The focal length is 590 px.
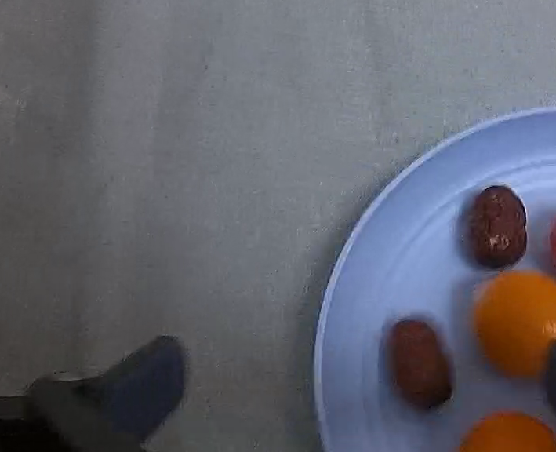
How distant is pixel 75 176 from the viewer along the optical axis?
250 mm

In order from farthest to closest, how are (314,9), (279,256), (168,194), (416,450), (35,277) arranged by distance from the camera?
(314,9)
(168,194)
(279,256)
(35,277)
(416,450)

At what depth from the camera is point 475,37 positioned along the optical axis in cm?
26.4

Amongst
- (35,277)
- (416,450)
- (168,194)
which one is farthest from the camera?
(168,194)

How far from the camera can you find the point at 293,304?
0.227m

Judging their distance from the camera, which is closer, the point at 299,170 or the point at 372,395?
the point at 372,395

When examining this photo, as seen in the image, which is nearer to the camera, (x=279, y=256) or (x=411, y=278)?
(x=411, y=278)

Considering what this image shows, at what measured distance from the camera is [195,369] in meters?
0.224

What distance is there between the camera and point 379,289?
8.17 inches

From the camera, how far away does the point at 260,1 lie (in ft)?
1.010

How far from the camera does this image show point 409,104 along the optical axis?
255mm

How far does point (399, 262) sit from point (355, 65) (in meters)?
0.110

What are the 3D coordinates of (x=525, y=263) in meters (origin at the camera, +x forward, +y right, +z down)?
(0.204, 0.092, 0.015)

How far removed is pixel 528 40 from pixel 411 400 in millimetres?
182

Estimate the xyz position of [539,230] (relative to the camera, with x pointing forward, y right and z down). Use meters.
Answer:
(0.208, 0.099, 0.002)

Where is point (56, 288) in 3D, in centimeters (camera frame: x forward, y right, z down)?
(22.2, -8.9, 2.5)

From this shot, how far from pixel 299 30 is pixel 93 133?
117mm

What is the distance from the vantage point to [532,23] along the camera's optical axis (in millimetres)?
260

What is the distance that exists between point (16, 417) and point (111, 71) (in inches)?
9.17

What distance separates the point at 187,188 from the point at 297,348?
91mm

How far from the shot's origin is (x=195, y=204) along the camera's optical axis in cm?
25.9

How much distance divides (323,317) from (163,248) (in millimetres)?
89

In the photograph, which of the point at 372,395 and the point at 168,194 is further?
the point at 168,194
